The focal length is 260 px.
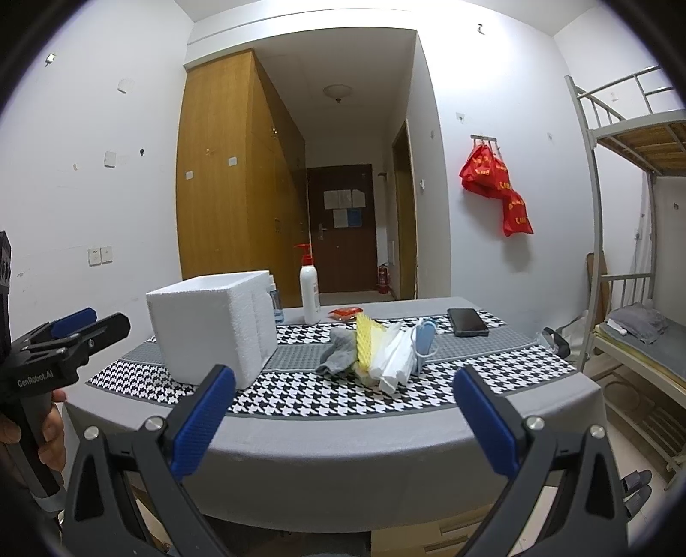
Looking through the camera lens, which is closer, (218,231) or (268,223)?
(218,231)

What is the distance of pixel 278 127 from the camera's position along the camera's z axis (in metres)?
2.241

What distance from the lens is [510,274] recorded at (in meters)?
1.513

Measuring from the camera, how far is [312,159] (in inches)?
152.10

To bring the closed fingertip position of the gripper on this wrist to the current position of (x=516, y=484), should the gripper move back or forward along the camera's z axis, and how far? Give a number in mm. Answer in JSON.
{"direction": "back", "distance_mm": 87}

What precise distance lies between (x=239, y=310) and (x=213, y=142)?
1.735 metres

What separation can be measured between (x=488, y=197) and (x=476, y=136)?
1.400ft

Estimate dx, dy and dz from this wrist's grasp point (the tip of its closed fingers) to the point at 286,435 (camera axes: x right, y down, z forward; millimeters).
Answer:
(-69, 133, 142)

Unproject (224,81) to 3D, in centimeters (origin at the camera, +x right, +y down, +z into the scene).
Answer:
(-90.6, -159.3, 135.4)

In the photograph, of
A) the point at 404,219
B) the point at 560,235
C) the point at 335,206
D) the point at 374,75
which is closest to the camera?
the point at 560,235

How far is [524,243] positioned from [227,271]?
2.045 m

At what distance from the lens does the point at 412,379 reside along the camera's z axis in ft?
1.240

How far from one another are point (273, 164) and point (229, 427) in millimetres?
2340

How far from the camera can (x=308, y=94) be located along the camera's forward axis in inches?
90.24

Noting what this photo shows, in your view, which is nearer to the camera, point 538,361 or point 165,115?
point 538,361

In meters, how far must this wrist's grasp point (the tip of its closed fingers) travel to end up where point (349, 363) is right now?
0.260

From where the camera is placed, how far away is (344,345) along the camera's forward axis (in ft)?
1.352

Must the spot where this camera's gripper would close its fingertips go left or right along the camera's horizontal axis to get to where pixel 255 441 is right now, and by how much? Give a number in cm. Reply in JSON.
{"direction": "left", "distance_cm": 10.4}

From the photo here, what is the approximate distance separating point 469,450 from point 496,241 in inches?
62.24

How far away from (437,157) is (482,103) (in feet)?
1.856

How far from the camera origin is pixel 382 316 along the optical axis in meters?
0.682

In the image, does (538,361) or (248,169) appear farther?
(248,169)

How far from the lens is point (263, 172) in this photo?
1897mm

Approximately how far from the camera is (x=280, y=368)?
0.439m

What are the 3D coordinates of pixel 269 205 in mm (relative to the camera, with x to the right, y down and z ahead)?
(-627, -733, 2081)

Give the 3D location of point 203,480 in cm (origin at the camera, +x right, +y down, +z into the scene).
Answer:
(-18.3, 24.6, 24.0)

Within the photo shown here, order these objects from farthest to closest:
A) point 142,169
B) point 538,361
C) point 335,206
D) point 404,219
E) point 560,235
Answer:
point 335,206 > point 404,219 > point 560,235 > point 142,169 > point 538,361
